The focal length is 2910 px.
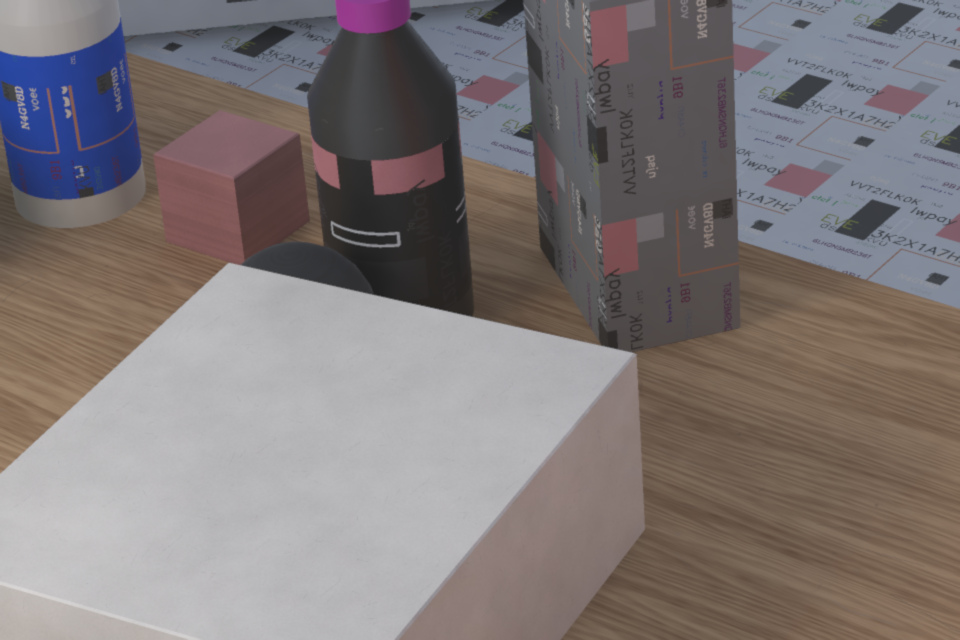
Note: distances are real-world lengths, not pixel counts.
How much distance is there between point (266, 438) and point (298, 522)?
0.05m

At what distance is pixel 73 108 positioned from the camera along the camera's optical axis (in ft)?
4.28

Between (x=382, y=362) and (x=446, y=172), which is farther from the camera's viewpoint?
(x=446, y=172)

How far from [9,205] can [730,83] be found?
1.237ft

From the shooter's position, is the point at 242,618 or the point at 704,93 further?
the point at 704,93

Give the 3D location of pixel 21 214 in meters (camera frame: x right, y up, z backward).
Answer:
(-0.212, 0.049, -1.349)

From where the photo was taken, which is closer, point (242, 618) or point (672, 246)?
point (242, 618)

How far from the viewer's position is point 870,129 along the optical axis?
2904 millimetres

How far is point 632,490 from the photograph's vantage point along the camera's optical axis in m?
1.09

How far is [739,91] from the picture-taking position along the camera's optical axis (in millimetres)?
2990

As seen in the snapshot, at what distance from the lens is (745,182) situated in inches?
111.50

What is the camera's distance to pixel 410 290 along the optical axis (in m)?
1.21

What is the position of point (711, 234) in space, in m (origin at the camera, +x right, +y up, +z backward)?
(0.095, 0.035, -1.197)

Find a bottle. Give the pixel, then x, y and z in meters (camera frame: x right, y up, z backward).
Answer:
(391, 159), at (-0.036, 0.065, -1.180)

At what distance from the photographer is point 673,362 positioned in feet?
3.96

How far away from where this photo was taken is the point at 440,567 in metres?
0.96

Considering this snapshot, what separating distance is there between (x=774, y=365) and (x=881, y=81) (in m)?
1.83

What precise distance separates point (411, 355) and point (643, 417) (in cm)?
13.7
